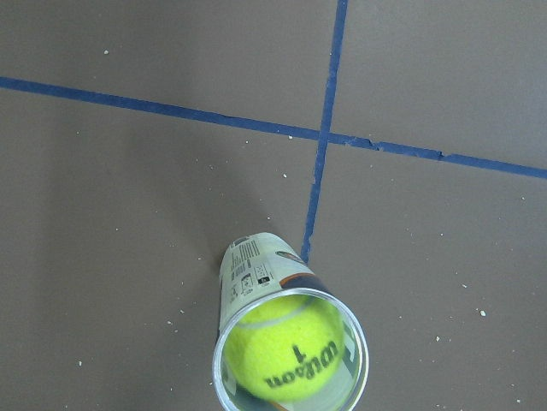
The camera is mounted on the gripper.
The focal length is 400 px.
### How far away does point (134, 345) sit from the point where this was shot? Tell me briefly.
Maybe 15.2 inches.

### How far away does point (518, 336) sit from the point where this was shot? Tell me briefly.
Maybe 17.2 inches.

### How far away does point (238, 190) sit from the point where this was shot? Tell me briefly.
Maybe 15.1 inches.

